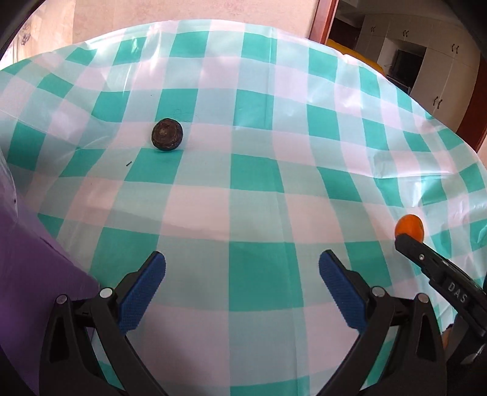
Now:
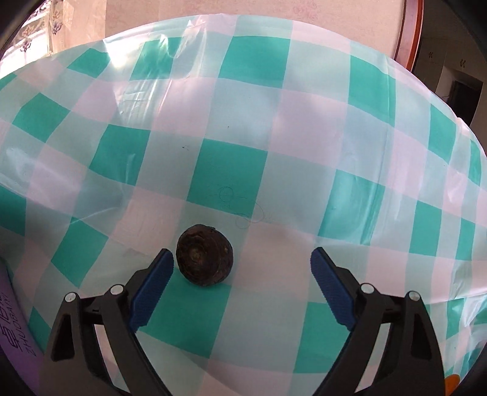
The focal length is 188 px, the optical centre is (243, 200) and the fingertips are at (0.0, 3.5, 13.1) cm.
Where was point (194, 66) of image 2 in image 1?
[155, 52]
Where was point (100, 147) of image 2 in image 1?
[96, 104]
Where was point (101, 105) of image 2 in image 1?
[94, 81]
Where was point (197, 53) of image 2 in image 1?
[156, 45]
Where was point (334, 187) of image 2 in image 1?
[237, 99]
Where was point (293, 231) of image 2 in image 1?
[217, 125]
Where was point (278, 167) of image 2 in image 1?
[204, 95]
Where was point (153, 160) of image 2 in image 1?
[132, 105]
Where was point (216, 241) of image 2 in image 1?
[173, 122]
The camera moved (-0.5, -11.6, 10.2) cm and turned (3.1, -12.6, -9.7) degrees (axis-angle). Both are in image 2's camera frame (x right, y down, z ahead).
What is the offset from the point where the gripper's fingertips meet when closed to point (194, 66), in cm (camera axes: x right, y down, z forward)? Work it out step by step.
In image 1: (155, 52)
Lens distortion: too large to triangulate
Depth ≈ 14.1 cm
Right of the camera ≈ -4.6 cm
Down from the camera ≈ -12.8 cm
From the fingertips = (right, down, depth) - fingertips = (-4.6, -12.8, 14.1) - (0.0, 3.5, 13.1) = (-4.6, -16.3, 1.0) cm
Is that point where the fingertips would close? no
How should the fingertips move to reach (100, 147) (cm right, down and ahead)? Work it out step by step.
In image 1: (96, 104)
Lens distortion: too large to triangulate
Depth ≈ 14.6 cm
Right of the camera ≈ -14.7 cm
Down from the camera ≈ -5.4 cm
From the fingertips = (right, down, depth) - fingertips = (-14.7, -5.4, 14.6) - (0.0, 3.5, 13.1) = (-14.7, -8.9, 1.5) cm
Is that point where the fingertips would close? no
